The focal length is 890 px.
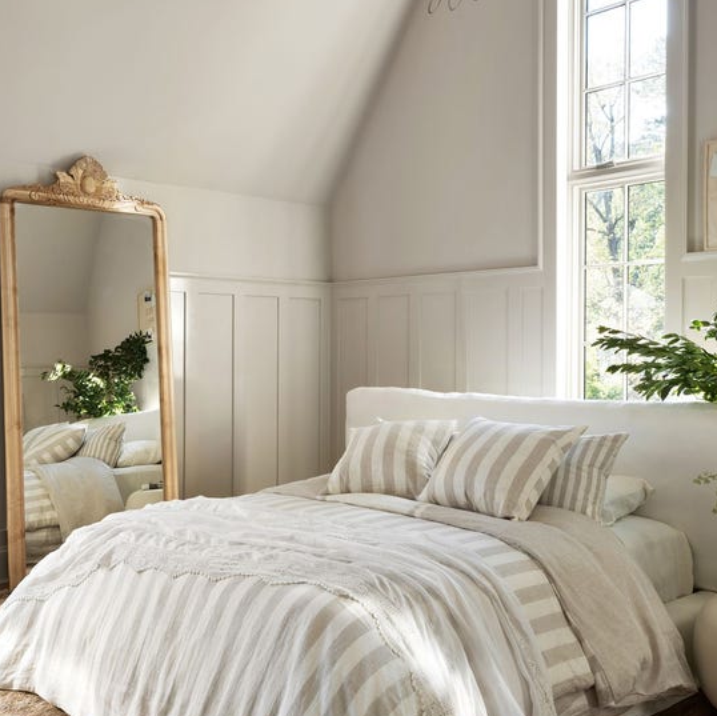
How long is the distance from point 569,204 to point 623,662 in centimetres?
244

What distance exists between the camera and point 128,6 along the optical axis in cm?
417

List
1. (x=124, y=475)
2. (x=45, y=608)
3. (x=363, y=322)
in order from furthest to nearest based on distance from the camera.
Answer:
(x=363, y=322) > (x=124, y=475) > (x=45, y=608)

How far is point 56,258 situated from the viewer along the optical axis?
14.5ft

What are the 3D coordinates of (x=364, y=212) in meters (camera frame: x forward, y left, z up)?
(5.49, -0.04, 0.90)

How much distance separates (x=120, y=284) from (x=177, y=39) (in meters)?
1.28

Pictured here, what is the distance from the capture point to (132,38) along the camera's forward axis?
4.29 metres

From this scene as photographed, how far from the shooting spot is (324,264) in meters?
5.74

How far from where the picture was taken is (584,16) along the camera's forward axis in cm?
435

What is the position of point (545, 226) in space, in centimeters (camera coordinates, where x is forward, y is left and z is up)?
(441, -93, 66)

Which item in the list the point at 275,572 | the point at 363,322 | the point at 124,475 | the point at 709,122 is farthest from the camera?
the point at 363,322

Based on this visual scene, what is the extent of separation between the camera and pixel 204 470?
16.9 feet

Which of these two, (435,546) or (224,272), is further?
(224,272)

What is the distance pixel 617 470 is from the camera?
3567mm

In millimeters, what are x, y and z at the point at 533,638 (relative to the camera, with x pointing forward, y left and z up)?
(2428, -477, -762)

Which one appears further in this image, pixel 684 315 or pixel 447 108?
pixel 447 108

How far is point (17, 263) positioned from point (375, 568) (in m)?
2.75

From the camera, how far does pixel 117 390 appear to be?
4607 mm

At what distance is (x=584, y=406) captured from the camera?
368cm

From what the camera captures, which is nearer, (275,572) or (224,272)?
(275,572)

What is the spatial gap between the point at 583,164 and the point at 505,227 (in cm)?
50

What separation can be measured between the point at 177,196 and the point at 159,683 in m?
3.20

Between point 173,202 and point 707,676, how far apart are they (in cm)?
364
